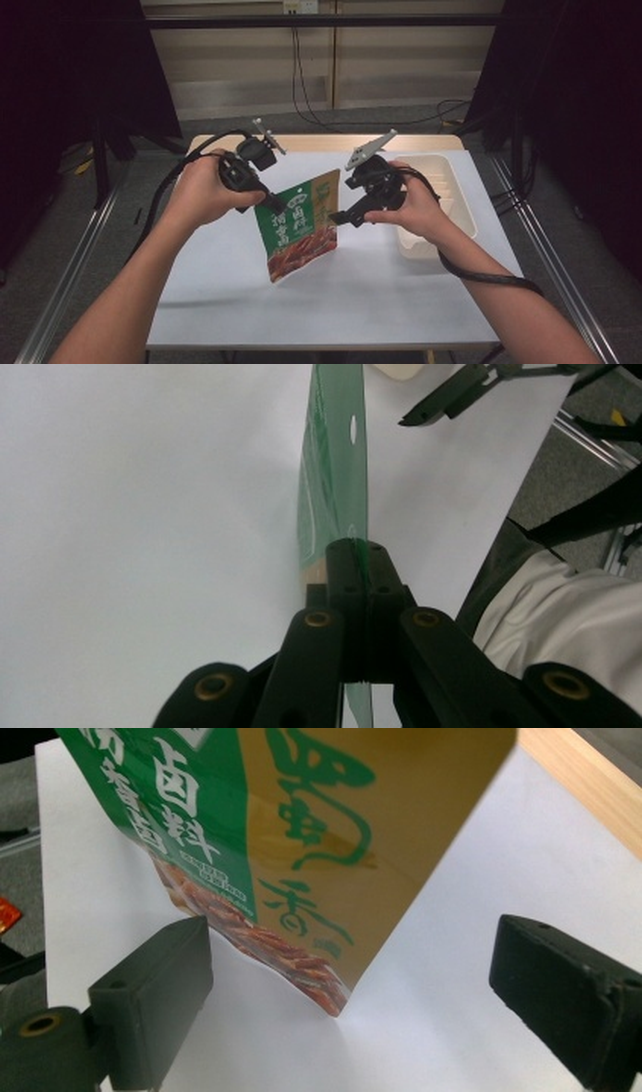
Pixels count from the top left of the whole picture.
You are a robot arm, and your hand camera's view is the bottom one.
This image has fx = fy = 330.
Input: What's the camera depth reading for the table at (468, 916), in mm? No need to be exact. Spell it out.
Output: two hundred sixty-seven millimetres
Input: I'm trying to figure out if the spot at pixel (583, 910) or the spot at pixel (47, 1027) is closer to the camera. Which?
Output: the spot at pixel (47, 1027)
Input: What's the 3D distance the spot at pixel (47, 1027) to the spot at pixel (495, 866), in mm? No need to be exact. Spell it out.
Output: three hundred ten millimetres
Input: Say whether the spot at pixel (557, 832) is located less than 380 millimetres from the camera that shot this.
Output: yes
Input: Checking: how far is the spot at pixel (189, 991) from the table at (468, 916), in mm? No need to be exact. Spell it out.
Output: two hundred forty-one millimetres
